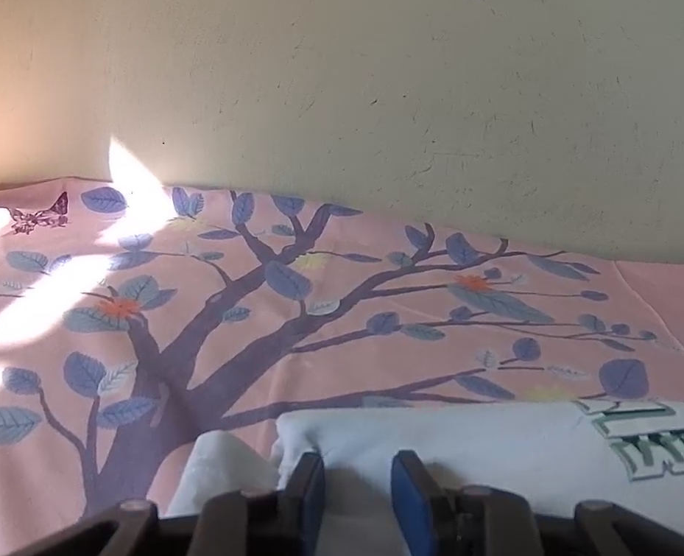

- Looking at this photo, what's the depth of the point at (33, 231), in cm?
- 38.1 cm.
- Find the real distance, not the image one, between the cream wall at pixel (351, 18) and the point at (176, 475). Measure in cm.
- 34.6 cm.
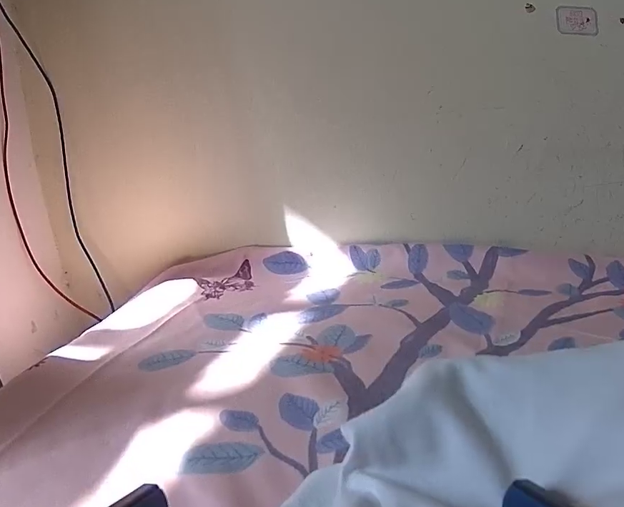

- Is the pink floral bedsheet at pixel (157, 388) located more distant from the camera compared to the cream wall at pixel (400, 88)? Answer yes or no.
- No.
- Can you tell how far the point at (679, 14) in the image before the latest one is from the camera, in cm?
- 35.7 cm.
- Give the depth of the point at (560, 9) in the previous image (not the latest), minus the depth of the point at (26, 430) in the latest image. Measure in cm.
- 9.6 cm.
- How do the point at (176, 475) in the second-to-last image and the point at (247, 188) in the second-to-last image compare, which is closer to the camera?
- The point at (176, 475) in the second-to-last image.
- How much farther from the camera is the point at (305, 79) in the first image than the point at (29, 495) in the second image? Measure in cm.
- 19.4 cm.
